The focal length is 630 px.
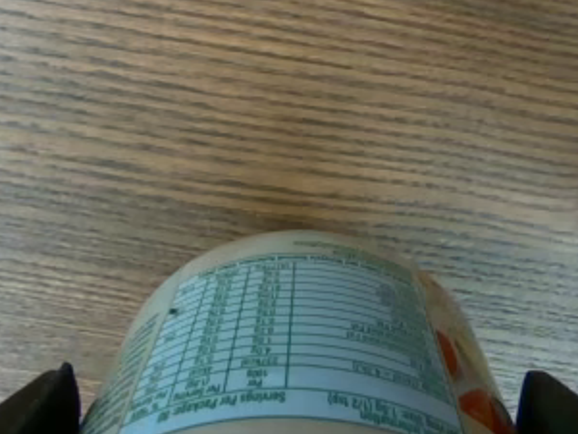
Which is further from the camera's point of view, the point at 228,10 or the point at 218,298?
the point at 228,10

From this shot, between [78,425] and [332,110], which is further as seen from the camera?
[332,110]

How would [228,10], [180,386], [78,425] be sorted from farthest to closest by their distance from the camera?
[228,10]
[78,425]
[180,386]

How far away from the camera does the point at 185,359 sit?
78 millimetres

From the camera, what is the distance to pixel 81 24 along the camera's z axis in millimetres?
130

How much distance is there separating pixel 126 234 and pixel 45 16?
51 millimetres

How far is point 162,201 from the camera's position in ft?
0.472

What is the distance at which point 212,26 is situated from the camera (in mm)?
132

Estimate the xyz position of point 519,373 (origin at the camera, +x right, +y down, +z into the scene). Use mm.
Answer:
(59, 40, 163)

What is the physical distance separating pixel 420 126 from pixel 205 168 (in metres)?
0.050

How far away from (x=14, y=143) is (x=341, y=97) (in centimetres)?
7.3

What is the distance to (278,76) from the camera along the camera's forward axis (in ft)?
0.445

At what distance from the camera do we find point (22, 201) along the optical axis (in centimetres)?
14.2

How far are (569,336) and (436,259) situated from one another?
0.137 ft

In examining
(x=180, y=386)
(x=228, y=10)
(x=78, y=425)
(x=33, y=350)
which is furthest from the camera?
(x=33, y=350)

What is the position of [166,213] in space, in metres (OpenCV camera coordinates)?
(-0.028, -0.001, 0.145)

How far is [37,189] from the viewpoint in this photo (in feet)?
0.465

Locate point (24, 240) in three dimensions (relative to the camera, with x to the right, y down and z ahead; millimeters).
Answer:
(-61, 5, 145)

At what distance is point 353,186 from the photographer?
144 millimetres

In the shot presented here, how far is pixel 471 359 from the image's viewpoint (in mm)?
88

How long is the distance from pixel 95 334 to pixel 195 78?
2.64 inches

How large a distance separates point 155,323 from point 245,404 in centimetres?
2.7
